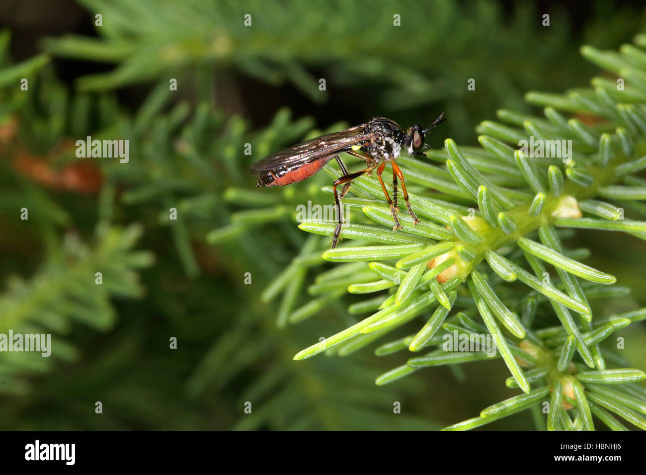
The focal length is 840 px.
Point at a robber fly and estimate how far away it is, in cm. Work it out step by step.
Position in the image: (358, 145)
Opposite edges: (255, 172), (443, 120)
Apparent size = √((443 − 255)² + (172 − 120)²) = 195 px
Actual size ≈ 1.5 cm
Depth = focal length × actual size / apparent size = 840 × 1.5 / 195 = 6.5 cm
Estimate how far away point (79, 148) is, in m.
0.076
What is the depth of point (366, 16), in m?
0.081
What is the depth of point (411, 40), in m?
0.082
